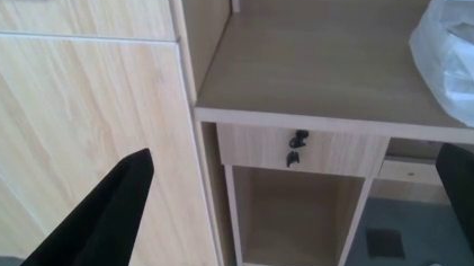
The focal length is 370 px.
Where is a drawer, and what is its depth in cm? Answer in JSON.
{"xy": [338, 152], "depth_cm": 63.9}
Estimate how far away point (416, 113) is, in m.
0.581
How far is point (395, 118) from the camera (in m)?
0.571
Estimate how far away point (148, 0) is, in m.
0.462
